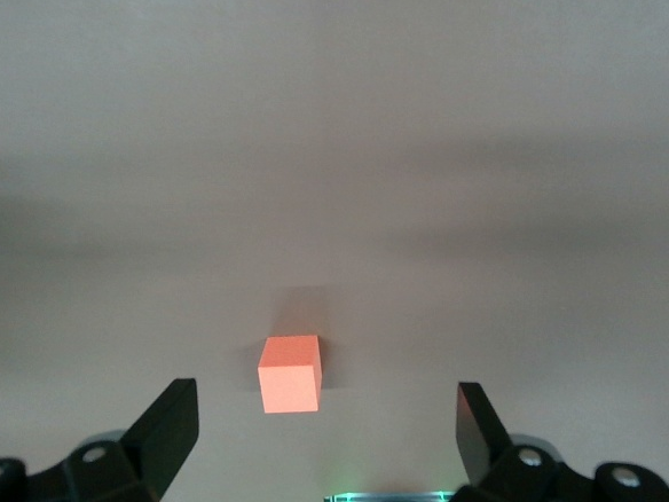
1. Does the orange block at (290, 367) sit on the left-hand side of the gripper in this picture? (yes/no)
yes
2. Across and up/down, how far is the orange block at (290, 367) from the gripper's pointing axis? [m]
It's 0.062 meters left and 0.126 meters down in the gripper's frame.
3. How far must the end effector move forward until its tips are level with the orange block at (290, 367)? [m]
The orange block at (290, 367) is 0.302 meters ahead.
